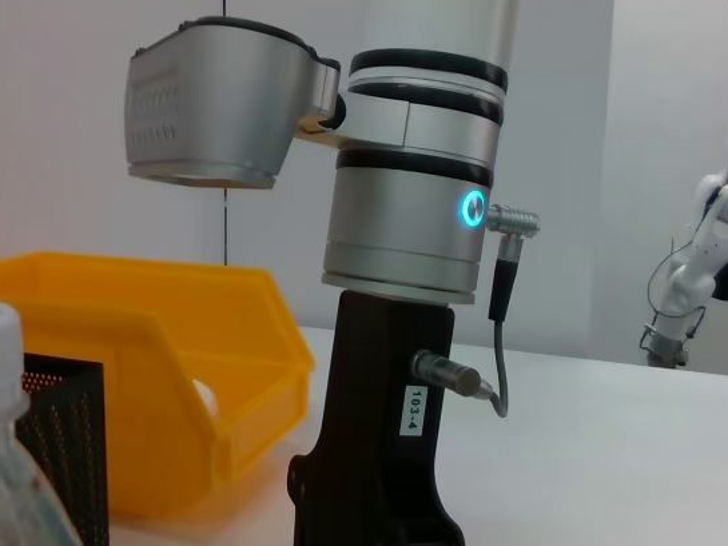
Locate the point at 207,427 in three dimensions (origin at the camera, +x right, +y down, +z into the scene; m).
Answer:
(-0.079, 0.078, 0.410)

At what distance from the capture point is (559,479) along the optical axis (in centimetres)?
51.4

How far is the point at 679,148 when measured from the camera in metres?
2.425

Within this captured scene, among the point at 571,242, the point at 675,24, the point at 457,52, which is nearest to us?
the point at 457,52

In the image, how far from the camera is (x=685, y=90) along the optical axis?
2.393m

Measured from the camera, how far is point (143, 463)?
1.412 ft

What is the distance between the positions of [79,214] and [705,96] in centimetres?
214.0

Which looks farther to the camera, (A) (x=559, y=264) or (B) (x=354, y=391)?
(A) (x=559, y=264)

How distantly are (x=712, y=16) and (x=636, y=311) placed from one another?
0.869 meters

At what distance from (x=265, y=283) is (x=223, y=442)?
0.454ft

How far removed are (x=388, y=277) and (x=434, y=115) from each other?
56 mm

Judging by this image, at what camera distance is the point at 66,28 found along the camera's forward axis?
2.113 ft

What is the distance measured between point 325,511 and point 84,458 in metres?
0.115

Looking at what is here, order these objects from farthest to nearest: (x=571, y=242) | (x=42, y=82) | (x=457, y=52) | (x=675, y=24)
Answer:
(x=675, y=24) > (x=571, y=242) > (x=42, y=82) > (x=457, y=52)

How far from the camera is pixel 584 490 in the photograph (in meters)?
0.502

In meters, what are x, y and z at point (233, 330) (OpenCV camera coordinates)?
(-0.087, 0.038, 0.539)

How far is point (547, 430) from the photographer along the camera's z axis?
597 millimetres

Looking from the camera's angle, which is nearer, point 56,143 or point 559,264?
point 56,143

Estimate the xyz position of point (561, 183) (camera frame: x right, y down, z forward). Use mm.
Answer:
(194, -88, 808)

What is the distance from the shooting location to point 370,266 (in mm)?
277

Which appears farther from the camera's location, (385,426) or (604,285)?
(604,285)

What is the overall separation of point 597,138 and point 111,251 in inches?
18.46

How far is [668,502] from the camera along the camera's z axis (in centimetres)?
48.9
